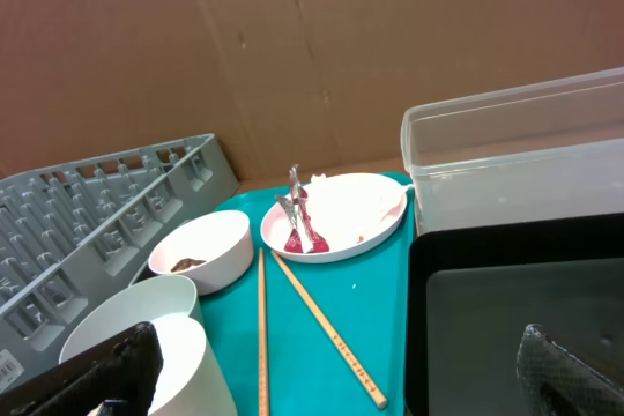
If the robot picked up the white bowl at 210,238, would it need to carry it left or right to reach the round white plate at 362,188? right
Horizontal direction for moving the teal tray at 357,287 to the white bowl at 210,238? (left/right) left
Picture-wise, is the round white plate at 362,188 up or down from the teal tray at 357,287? up
